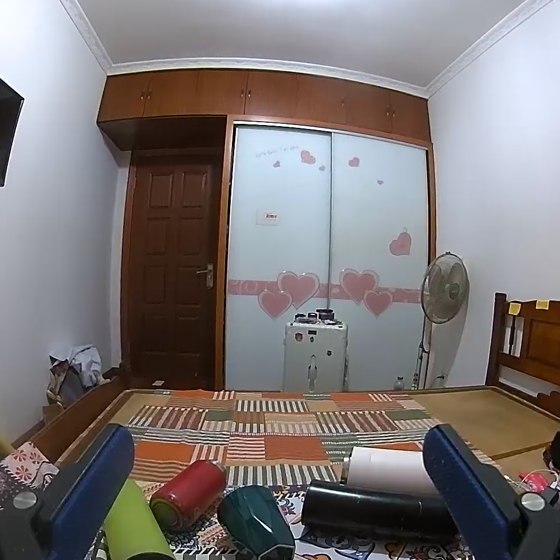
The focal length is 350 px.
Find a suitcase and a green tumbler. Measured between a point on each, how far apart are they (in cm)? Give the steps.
Suitcase: at (315, 353), depth ≈ 201.7 cm
Green tumbler: at (140, 540), depth ≈ 26.5 cm
Offset in the image plane ≈ 35.0 cm
Depth offset = 201.7 - 26.5 = 175.2 cm
Distance = √(offset in the image plane² + depth offset²) = √(35.0² + 175.2²) = 178.7 cm
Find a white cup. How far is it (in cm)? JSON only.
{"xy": [386, 469], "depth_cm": 41.0}
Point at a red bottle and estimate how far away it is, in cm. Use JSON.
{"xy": [188, 495], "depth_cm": 37.9}
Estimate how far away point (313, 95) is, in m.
2.156
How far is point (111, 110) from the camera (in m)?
2.013
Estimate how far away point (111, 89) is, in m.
1.979
